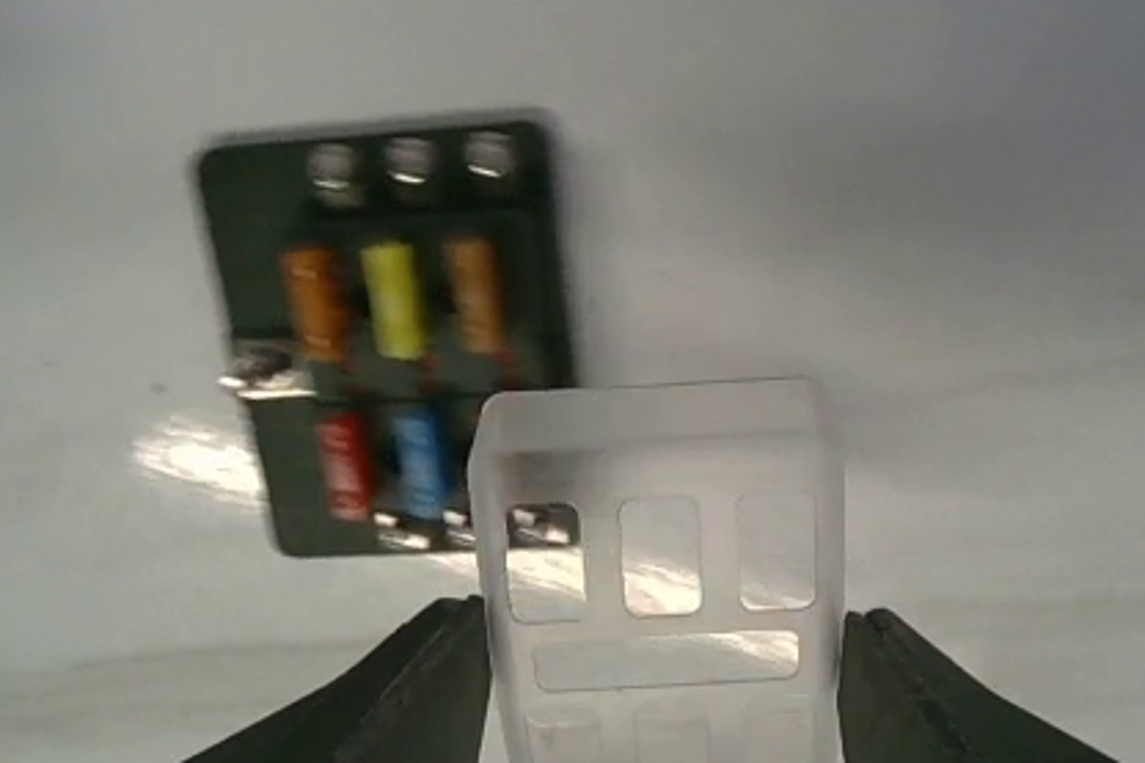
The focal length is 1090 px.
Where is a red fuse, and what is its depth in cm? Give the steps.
Position in the image: (342, 442)
Opposite edges: (338, 413), (358, 521)
Apparent span = √((358 - 338)² + (521 - 413)²) = 110 px
True span ≈ 2.1 cm
Distance from the camera = focal length · true span / apparent span = 1090 · 2.1 / 110 = 20.8 cm
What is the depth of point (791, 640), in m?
0.147
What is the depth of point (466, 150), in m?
0.197
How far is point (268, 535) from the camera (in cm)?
23.6
